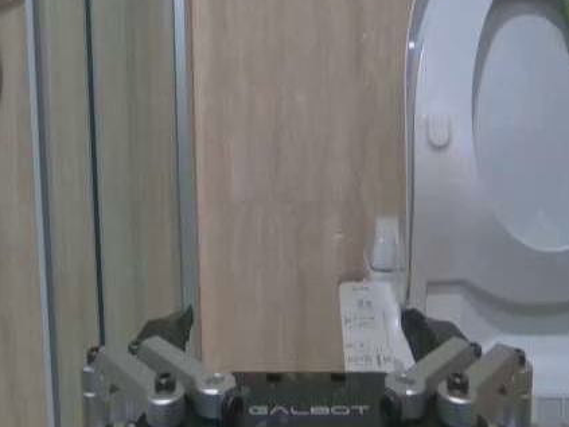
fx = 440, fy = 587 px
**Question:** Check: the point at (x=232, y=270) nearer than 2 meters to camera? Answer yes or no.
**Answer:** yes

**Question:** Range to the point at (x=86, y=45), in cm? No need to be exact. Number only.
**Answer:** 52

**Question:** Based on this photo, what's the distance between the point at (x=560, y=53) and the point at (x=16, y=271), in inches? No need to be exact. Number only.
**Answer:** 45

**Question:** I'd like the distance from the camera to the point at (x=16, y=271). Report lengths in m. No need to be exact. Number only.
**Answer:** 1.00

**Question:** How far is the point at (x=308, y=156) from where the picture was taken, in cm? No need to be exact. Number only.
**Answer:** 97

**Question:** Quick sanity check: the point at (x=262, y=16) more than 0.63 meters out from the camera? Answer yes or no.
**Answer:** yes

